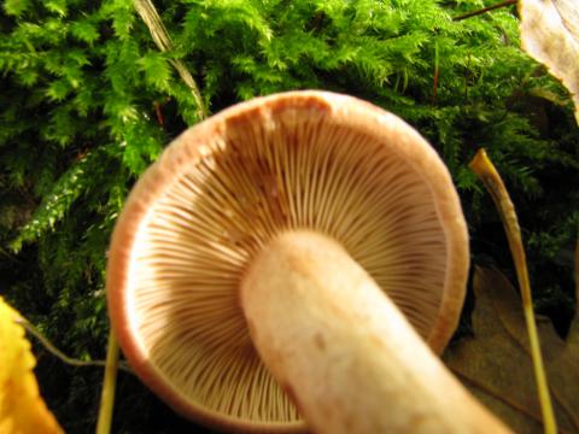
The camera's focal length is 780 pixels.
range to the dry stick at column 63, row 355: 141 millimeters.
